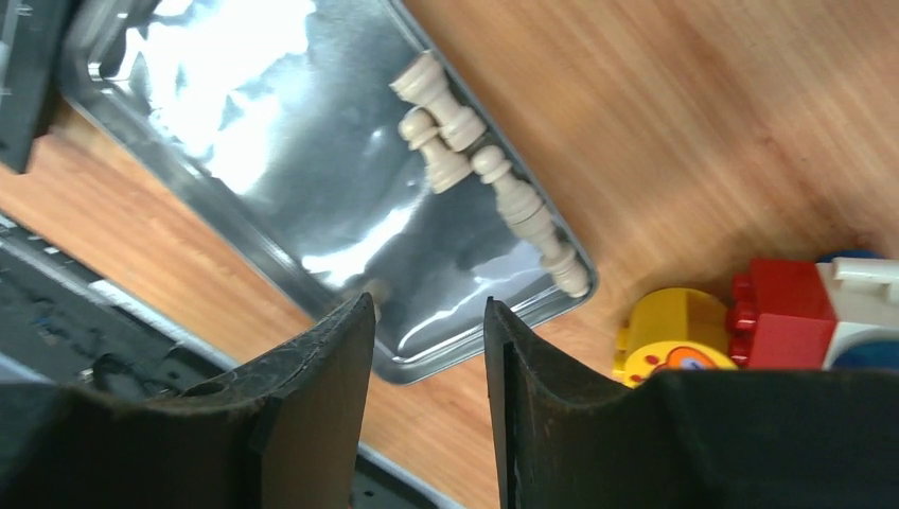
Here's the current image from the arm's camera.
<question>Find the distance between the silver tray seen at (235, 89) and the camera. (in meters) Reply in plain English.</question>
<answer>The silver tray seen at (235, 89) has a depth from the camera of 0.169 m.</answer>
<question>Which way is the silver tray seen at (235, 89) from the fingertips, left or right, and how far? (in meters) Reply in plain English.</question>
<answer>The lateral shift required before the jaws line up with the silver tray seen at (235, 89) is 0.073 m left.</answer>
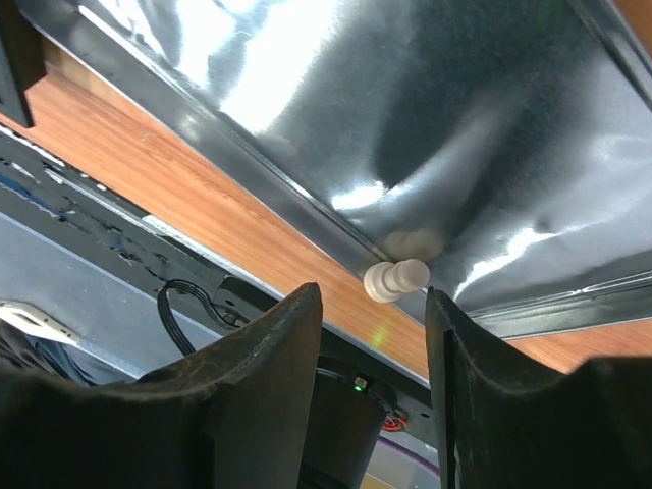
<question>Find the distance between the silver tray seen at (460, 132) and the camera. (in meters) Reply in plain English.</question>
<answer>The silver tray seen at (460, 132) has a depth from the camera of 0.116 m.</answer>
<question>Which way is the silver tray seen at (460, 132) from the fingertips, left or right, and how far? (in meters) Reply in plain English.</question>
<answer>The lateral shift required before the jaws line up with the silver tray seen at (460, 132) is 0.025 m right.</answer>
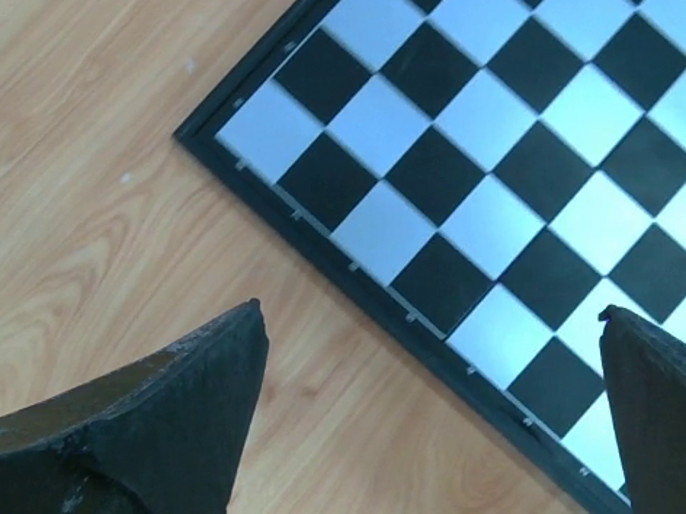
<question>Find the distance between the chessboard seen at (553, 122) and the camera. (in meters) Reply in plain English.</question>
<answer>The chessboard seen at (553, 122) has a depth from the camera of 0.296 m.</answer>
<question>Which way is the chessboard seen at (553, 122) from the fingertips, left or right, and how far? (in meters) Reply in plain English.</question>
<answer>The lateral shift required before the jaws line up with the chessboard seen at (553, 122) is 0.055 m right.</answer>
